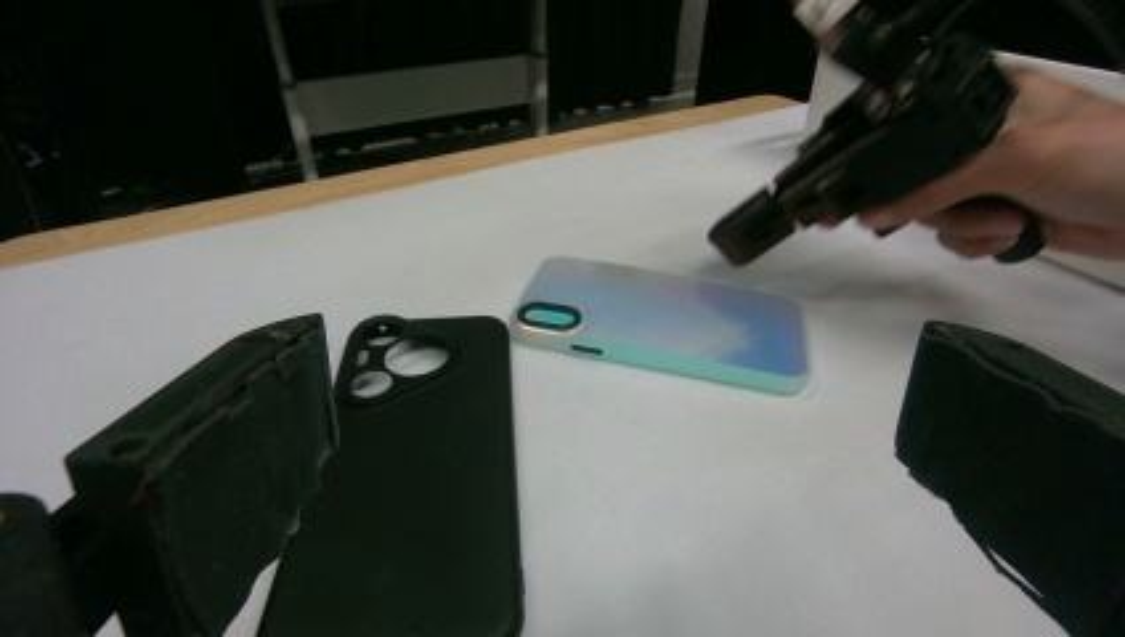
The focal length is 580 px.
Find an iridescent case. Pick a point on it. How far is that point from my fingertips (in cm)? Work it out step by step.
Where the fingertips would meet: at (611, 357), depth ≈ 11.4 cm
Iridescent case: at (664, 319), depth ≈ 30.0 cm
Ahead = object depth - fingertip depth = 30.0 - 11.4 = 18.6 cm
Right of the fingertips ≈ 4.3 cm
Down from the fingertips ≈ -0.7 cm
Total distance = sqrt(ahead^2 + right^2 + down^2) = sqrt(18.6^2 + 4.3^2 + (-0.7)^2) = 19.1 cm
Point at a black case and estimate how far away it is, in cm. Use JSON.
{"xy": [412, 465], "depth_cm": 21.5}
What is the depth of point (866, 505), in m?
0.216
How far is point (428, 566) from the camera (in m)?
0.183
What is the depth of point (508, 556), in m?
0.187
